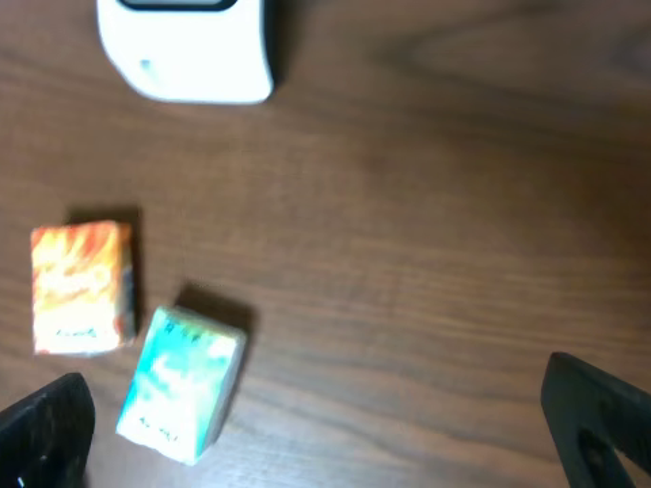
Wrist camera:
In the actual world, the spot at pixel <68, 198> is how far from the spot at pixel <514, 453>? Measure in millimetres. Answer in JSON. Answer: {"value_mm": 316}
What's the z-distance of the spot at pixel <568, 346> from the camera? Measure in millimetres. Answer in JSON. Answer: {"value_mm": 255}
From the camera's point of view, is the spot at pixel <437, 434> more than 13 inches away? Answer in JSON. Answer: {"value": false}
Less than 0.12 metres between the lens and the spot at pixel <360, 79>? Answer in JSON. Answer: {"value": false}
